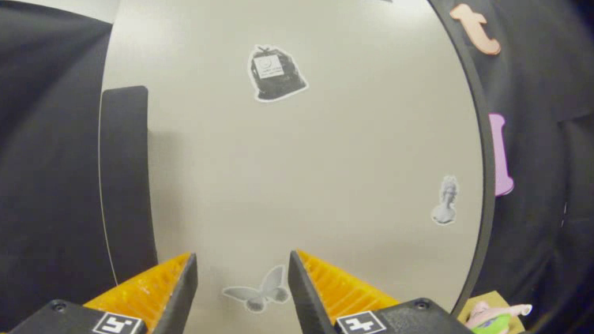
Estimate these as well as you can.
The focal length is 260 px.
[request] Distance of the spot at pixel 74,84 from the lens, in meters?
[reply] Approximately 0.72 m.
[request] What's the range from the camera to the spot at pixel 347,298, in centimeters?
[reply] Approximately 10 cm.
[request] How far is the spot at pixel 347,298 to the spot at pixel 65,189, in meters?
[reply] Approximately 1.02 m.
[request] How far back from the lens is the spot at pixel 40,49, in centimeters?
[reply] Approximately 54 cm.
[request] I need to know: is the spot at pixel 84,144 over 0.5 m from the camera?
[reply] Yep.
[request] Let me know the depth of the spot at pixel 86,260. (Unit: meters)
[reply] Approximately 0.61 m.
